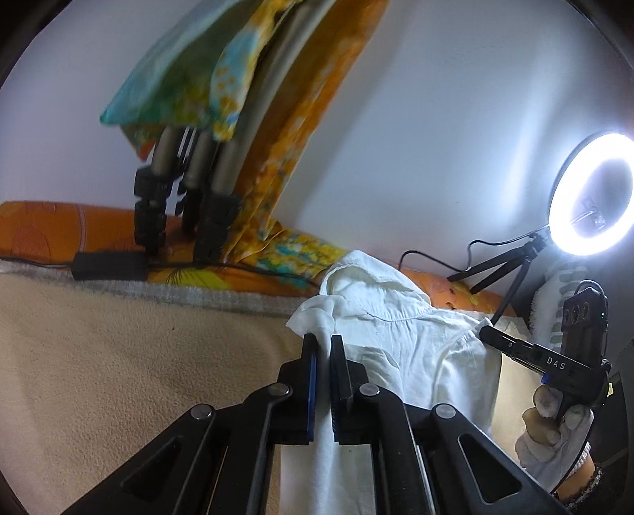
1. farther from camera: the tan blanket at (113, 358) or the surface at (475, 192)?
surface at (475, 192)
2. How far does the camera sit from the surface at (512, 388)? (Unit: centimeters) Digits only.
28.8
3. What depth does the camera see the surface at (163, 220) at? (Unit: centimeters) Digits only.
15.3
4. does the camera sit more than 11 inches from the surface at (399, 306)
No
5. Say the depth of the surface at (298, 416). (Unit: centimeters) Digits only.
6.1
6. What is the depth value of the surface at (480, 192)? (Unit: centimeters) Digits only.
25.8
